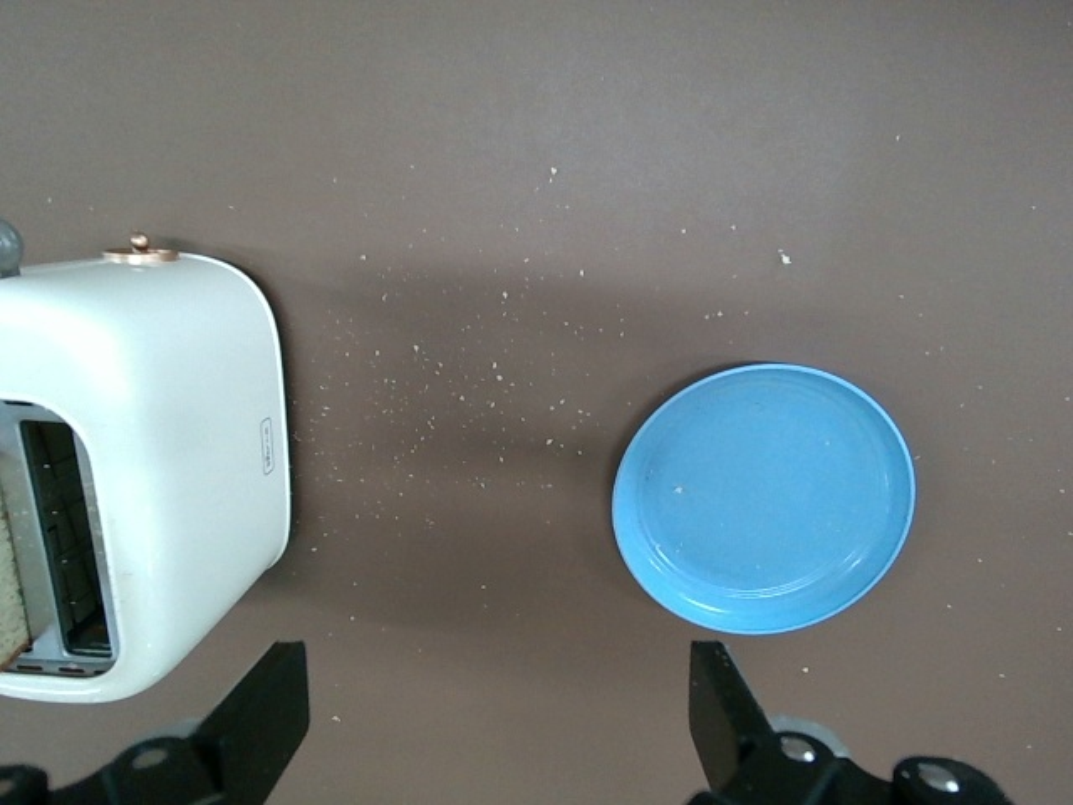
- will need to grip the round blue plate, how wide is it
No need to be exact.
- ~20cm
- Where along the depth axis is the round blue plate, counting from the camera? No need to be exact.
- ~45cm
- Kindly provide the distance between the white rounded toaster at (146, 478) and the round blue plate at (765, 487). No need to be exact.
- ~37cm
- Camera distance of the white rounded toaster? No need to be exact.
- ~30cm
